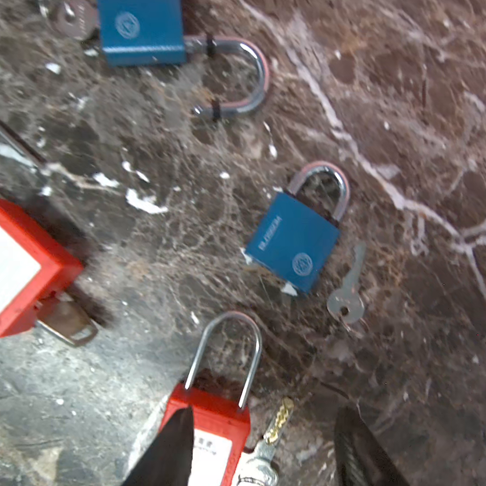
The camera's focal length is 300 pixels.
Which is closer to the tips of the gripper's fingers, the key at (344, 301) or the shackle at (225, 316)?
the shackle
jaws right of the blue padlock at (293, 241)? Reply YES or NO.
NO
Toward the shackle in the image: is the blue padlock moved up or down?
down
